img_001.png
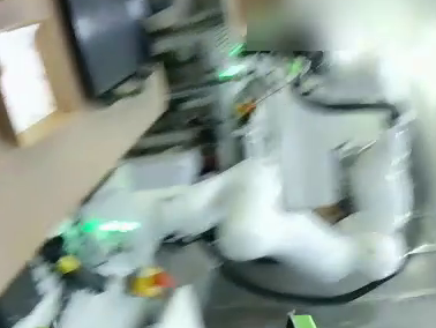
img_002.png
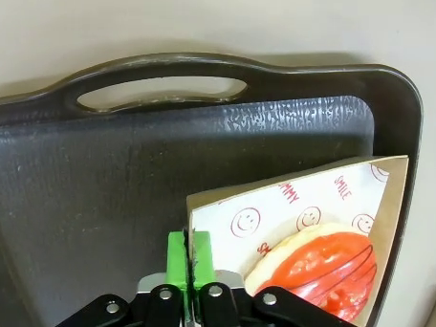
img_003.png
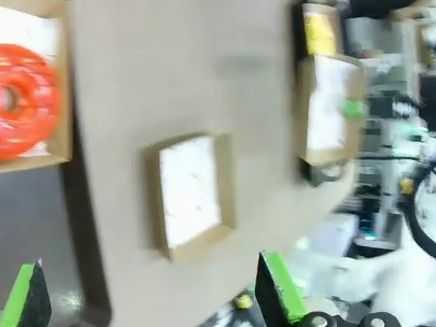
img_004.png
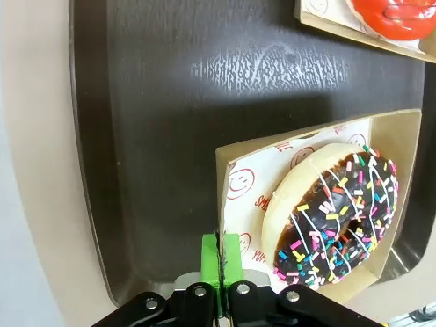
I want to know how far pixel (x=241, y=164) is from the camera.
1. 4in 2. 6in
2.
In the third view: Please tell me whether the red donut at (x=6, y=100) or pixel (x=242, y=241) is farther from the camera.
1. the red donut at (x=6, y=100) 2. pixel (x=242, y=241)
2.
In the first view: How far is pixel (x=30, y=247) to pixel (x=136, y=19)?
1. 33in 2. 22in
2.
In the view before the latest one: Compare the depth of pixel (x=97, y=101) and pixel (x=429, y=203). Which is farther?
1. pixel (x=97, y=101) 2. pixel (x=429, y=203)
2.
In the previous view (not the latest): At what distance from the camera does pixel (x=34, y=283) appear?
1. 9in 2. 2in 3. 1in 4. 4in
4.
